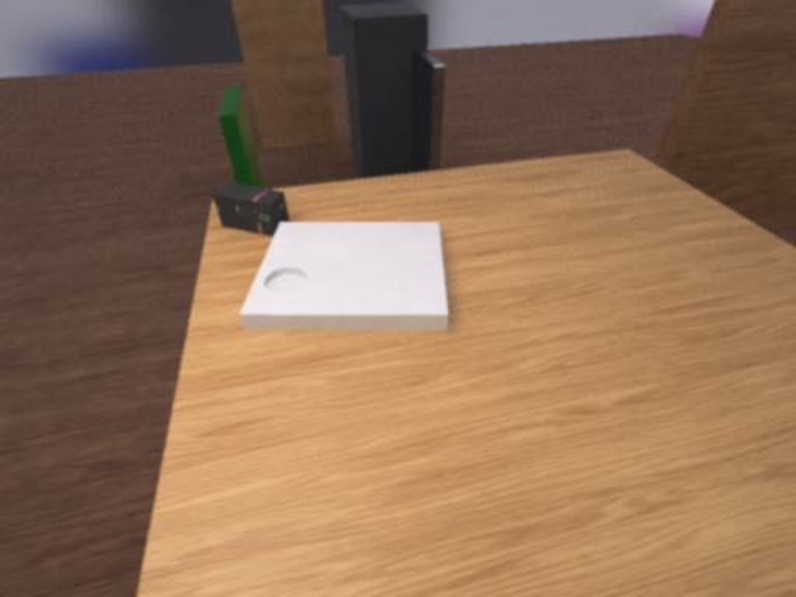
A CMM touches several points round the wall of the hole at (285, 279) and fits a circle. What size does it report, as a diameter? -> 4.8 centimetres
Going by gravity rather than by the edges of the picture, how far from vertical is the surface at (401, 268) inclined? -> 90°
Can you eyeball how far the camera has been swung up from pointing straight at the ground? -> 50°
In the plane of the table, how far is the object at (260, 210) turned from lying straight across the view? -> 20°
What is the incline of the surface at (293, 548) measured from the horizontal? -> 0°
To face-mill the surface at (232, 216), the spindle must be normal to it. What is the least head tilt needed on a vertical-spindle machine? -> 90°
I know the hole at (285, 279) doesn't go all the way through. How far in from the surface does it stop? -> 1.0 centimetres
